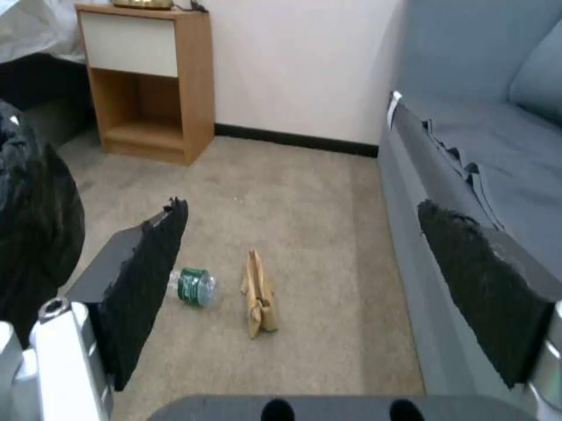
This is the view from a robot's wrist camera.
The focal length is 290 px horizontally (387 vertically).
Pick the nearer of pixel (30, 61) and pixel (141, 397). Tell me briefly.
Pixel (141, 397) is closer to the camera.

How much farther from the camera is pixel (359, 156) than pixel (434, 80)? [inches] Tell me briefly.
I'd say 13.1 inches.

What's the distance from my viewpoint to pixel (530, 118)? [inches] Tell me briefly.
Around 33.0 inches.

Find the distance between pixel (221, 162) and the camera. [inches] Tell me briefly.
Around 49.6 inches.

